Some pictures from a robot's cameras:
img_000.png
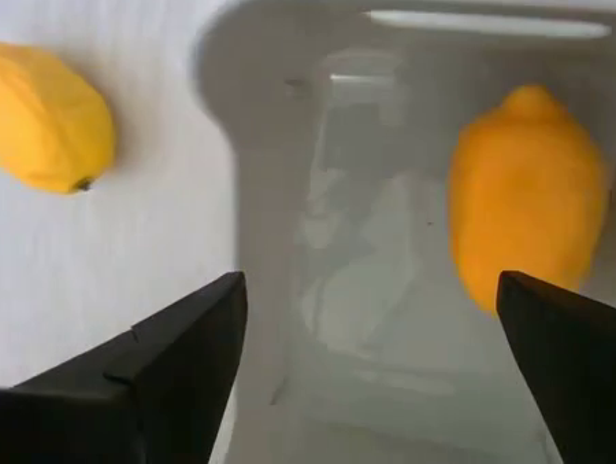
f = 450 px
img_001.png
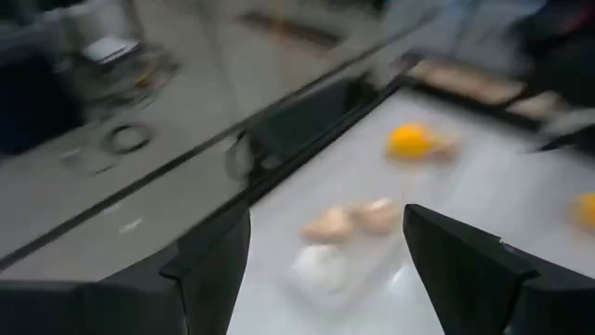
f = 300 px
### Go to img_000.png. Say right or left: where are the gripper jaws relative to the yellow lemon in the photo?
right

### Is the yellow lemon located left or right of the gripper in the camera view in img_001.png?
right

